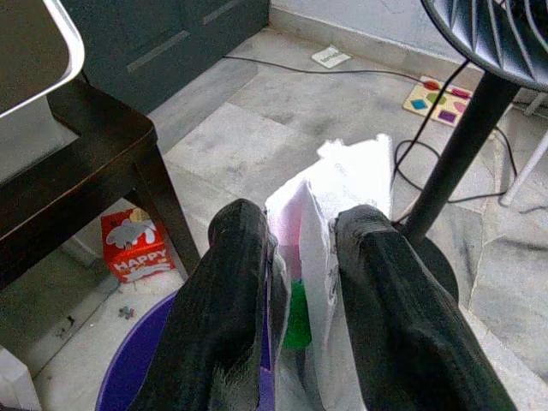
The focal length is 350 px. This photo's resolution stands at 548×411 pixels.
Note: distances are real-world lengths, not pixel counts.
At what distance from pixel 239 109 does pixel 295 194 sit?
39.29 inches

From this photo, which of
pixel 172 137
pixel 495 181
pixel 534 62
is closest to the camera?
pixel 534 62

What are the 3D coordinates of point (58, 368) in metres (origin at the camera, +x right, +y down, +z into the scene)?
(-0.404, 0.310, 0.664)

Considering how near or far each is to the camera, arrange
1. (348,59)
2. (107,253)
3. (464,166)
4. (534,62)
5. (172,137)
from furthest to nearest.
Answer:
(348,59) → (172,137) → (107,253) → (464,166) → (534,62)

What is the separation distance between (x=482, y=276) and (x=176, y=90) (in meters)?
0.97

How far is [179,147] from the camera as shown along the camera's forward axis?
96.5cm

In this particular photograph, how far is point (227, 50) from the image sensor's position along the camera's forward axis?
1.20 m

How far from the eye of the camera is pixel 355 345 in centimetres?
7.7

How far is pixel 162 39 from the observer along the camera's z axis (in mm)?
968

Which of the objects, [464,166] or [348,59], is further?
[348,59]

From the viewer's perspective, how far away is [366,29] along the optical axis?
114.7 centimetres

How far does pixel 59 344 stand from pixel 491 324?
0.85 metres

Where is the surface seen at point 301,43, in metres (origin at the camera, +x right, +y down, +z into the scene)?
(0.109, -0.587, 1.258)

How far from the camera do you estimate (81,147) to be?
38.7 centimetres

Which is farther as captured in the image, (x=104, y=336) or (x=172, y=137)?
(x=172, y=137)

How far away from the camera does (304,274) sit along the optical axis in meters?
0.10

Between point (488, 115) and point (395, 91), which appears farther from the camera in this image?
point (395, 91)

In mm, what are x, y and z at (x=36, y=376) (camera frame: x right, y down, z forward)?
(-434, 316, 648)

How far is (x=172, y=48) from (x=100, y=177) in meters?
0.77

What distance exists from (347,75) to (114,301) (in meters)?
0.95

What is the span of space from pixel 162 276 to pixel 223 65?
2.491ft

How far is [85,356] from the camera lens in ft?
2.23

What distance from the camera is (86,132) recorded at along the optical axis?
401mm
